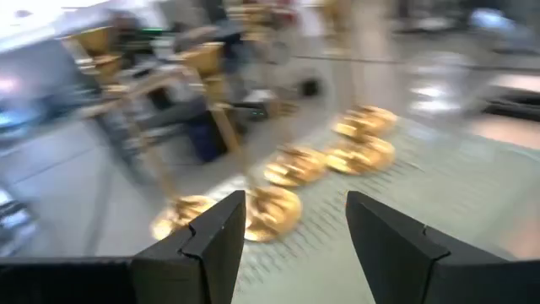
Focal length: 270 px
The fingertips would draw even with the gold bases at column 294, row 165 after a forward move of 188 mm.
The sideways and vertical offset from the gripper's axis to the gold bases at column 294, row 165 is 14 mm right and 61 mm down.
